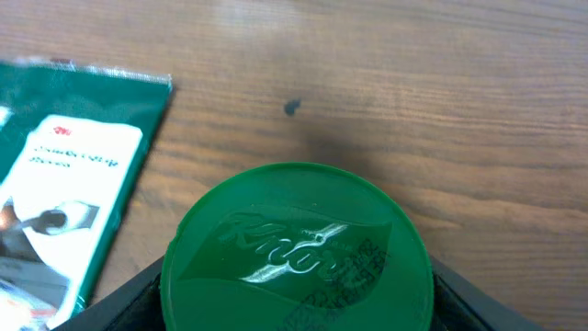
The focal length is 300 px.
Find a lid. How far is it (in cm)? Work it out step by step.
Location: (297, 256)
Edges: (169, 246), (424, 246)
Size in the image = 424 − 169 = 255 px
Real size ≈ 6.4 cm
Depth = focal length × real size ÷ size in the image = 300 × 6.4 ÷ 255 = 7.5 cm
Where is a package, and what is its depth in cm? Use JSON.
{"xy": [80, 111], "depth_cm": 19.4}
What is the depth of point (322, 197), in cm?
8.4
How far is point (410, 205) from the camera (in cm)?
19.6
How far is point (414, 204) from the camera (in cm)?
19.6
